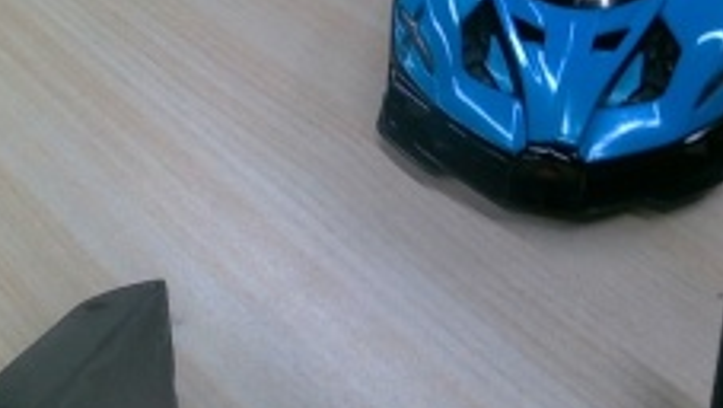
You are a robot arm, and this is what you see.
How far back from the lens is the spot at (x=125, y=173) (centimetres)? Approx. 14.3 cm
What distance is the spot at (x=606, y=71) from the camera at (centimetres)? Approx. 12.5 cm
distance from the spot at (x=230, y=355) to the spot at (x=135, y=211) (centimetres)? Approx. 3.8 cm
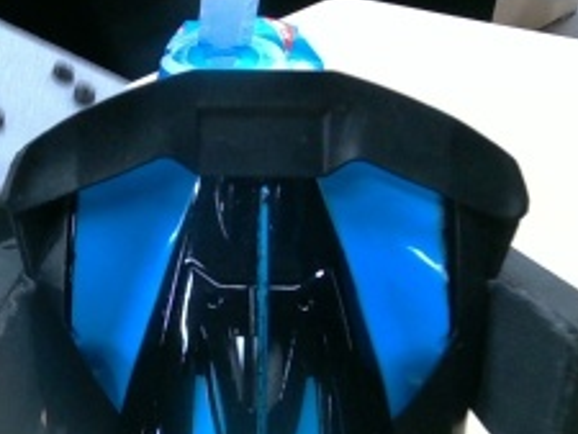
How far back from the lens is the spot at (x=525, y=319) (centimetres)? Approx. 7.7 cm
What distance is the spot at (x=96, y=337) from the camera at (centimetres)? Approx. 7.1 cm
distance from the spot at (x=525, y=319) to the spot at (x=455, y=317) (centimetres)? Approx. 0.8 cm
